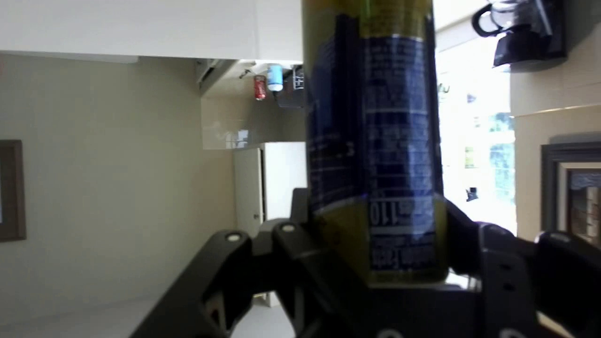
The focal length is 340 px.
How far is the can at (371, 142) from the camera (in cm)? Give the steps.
Physical size ≈ 5.0 cm
Opposite edges: (307, 145), (439, 139)
Apparent size = √((439 − 307)² + (145 − 139)²) = 132 px
Distance = focal length × physical size / apparent size = 340 × 5.0 / 132 = 12.9 cm
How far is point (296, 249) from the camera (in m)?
0.106
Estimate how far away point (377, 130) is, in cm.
12.3
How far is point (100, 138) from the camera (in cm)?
224.9
